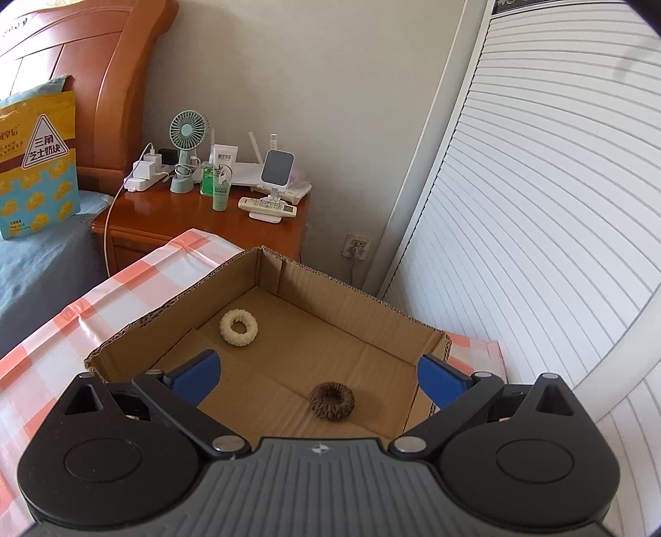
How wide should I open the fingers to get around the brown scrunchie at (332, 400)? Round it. About 4cm.
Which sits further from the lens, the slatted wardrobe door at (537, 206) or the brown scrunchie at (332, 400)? The slatted wardrobe door.
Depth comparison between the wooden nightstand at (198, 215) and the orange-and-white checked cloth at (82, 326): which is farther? The wooden nightstand.
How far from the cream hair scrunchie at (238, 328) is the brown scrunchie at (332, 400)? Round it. About 13cm.
